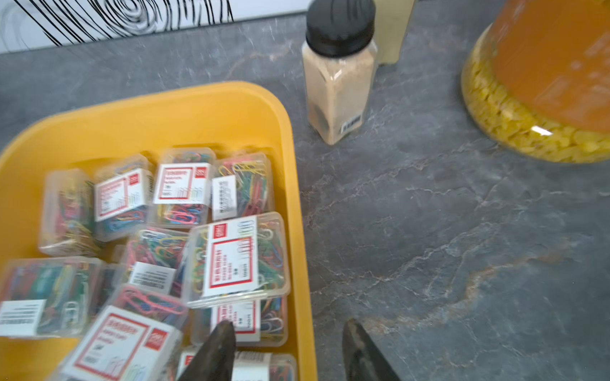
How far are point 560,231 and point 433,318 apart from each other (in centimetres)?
11.6

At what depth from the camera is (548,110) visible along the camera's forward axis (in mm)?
175

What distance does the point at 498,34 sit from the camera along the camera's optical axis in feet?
0.630

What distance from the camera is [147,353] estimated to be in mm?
136

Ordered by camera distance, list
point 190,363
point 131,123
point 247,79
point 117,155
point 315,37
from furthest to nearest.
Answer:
1. point 247,79
2. point 117,155
3. point 131,123
4. point 315,37
5. point 190,363

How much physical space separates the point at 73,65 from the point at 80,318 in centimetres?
34.2

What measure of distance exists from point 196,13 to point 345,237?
0.362m

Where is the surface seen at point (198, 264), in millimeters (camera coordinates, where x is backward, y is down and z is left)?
(-160, 47, 74)

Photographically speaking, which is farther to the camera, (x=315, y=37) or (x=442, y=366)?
(x=442, y=366)

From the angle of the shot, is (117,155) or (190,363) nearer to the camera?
(190,363)

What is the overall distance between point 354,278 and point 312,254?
0.125 ft

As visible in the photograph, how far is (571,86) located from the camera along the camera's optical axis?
0.519ft

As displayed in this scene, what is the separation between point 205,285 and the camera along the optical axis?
0.491 ft

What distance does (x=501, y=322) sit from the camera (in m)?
0.179

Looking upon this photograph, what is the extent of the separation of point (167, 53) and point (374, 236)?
1.093ft

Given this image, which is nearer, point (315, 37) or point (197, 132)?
point (315, 37)

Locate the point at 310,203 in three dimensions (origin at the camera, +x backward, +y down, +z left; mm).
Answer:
(-221, 11, -4)

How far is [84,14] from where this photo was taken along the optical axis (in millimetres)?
340

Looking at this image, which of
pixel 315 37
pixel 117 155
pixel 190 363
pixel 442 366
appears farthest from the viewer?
pixel 117 155

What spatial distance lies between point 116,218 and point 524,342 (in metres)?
0.328

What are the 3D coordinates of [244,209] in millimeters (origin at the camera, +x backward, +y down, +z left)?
(-196, 15, 51)

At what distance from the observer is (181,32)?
1.054 ft

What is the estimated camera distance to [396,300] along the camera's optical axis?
18.9 centimetres
